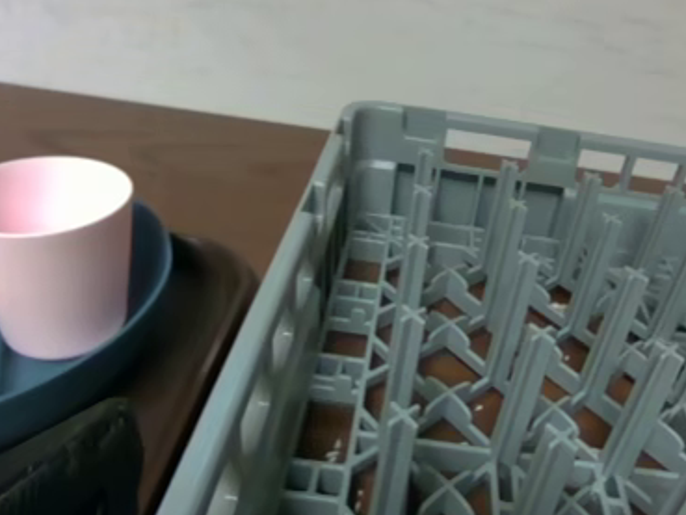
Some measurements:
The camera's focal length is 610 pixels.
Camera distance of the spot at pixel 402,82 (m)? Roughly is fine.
Maybe 0.57 meters.

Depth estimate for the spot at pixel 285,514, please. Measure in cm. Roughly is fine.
I'd say 26 centimeters.

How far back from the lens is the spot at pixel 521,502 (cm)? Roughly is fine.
The camera is 22 centimeters from the spot at pixel 521,502.

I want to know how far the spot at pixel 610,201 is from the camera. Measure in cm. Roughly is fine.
Approximately 39 centimeters.

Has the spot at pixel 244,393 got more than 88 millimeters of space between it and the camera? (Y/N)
Y

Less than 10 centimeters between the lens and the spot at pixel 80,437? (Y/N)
Y

